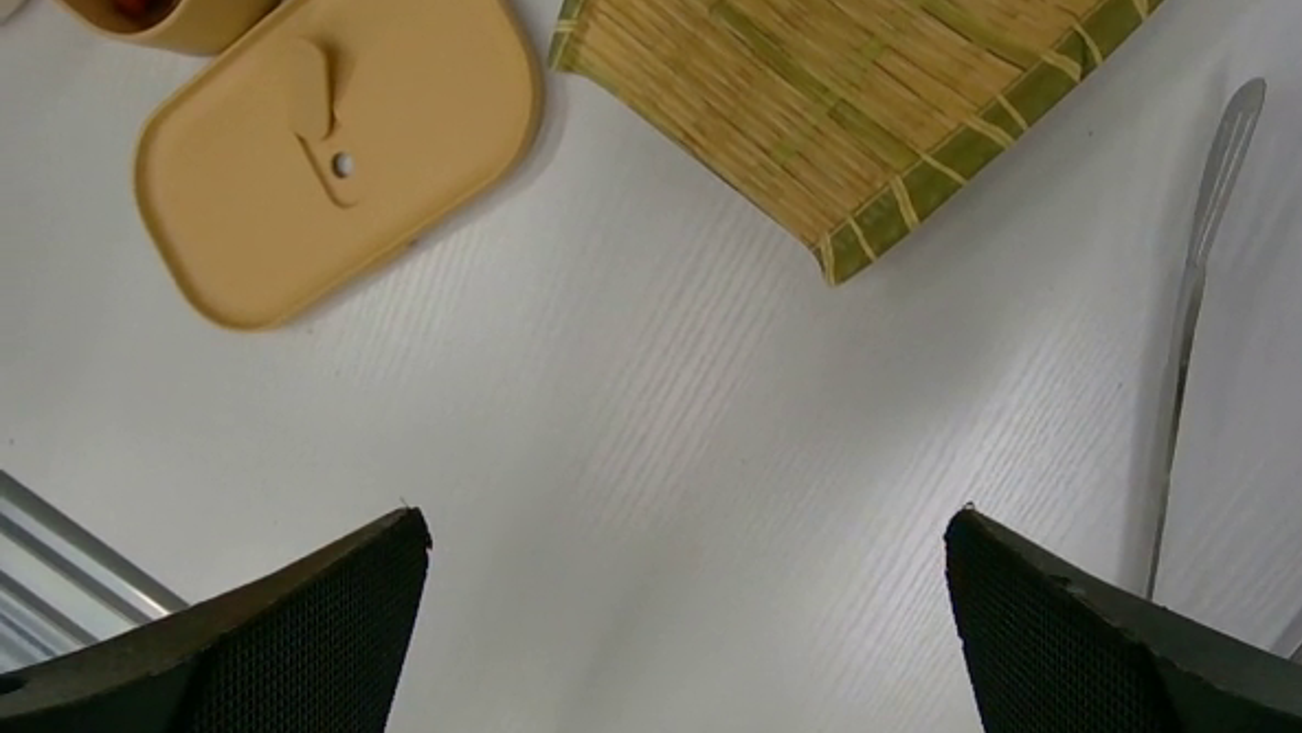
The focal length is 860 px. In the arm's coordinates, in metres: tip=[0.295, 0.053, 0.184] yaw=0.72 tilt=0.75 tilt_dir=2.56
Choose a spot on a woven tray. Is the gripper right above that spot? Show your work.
Woven tray: at (846, 38)
Spot straight below the gripper: (801, 392)
Error right in the picture: about 0.013 m
Error up in the picture: about 0.119 m
Picture right, in the arm's axes = (cos(yaw), sin(yaw)) = (cos(0.72), sin(0.72)) = (0.752, 0.659)
Picture up, in the arm's axes = (-sin(yaw), cos(yaw)) = (-0.659, 0.752)
Move = error right * picture right + error up * picture up = 0.013 * (0.752, 0.659) + 0.119 * (-0.659, 0.752) = (-0.069, 0.098) m
New position = tip + move = (0.295, 0.053) + (-0.069, 0.098) = (0.226, 0.151) m
Distance to move = sqrt((-0.069)^2 + 0.098^2) = 0.120 m
Lined up (within 0.02 m)? 0.120 >= 0.02, so no
